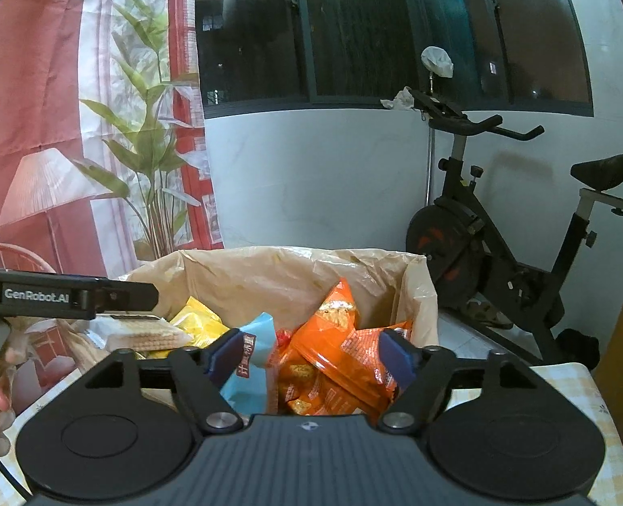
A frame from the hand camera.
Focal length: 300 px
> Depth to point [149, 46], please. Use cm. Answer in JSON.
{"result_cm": 54.6}
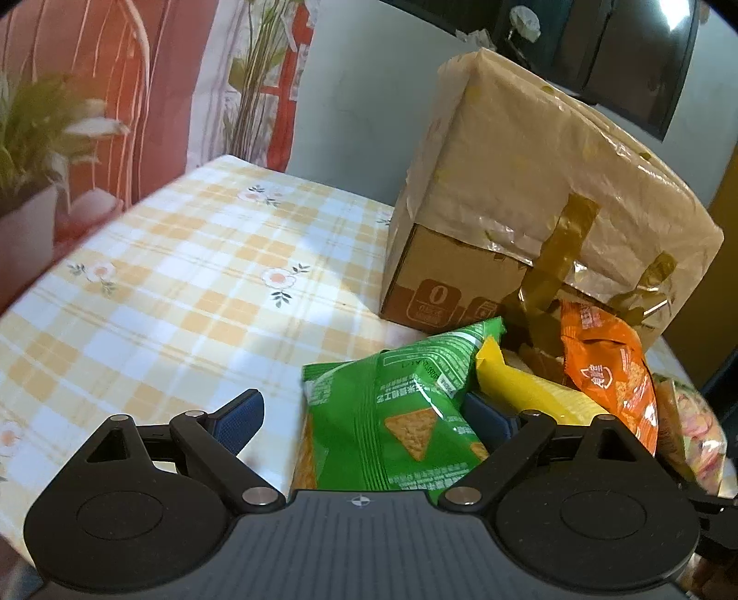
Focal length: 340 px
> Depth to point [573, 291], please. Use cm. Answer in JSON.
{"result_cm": 22.9}
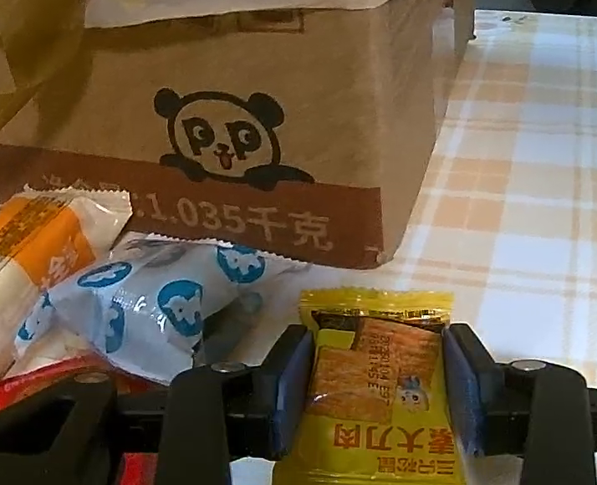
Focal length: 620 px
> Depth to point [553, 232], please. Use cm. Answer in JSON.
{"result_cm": 20.5}
